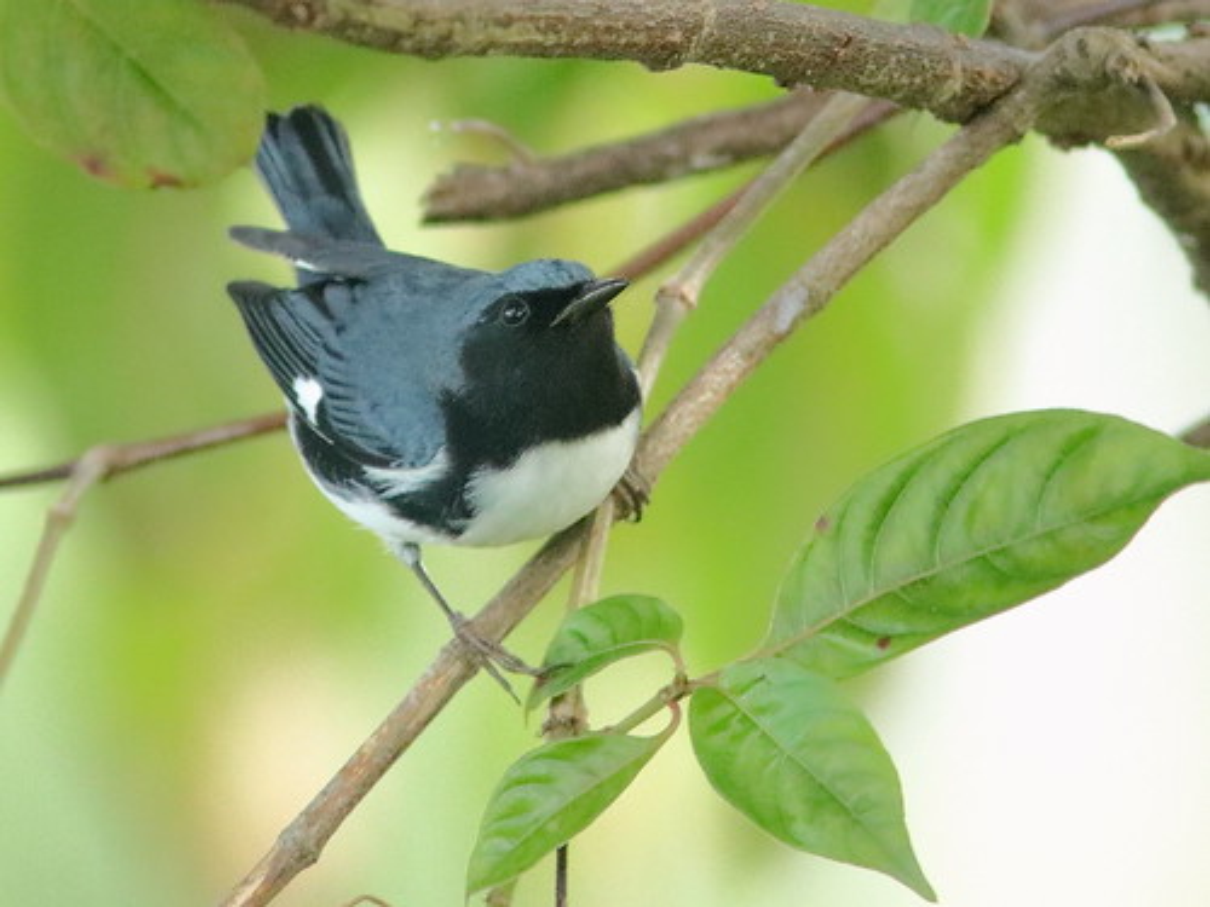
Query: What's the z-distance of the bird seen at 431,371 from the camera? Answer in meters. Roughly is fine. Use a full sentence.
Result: The bird seen at 431,371 appears at a camera distance of 0.59 meters.
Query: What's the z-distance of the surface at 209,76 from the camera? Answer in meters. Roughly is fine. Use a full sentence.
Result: The surface at 209,76 appears at a camera distance of 0.43 meters.
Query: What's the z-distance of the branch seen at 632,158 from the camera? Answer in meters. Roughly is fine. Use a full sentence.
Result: The branch seen at 632,158 appears at a camera distance of 0.59 meters.
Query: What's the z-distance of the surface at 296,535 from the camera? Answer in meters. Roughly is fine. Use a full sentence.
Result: The surface at 296,535 appears at a camera distance of 0.56 meters.
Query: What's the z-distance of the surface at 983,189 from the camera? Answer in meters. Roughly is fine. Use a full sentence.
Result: The surface at 983,189 appears at a camera distance of 0.57 meters.
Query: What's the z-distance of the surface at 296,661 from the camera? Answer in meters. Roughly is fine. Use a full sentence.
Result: The surface at 296,661 appears at a camera distance of 0.54 meters.
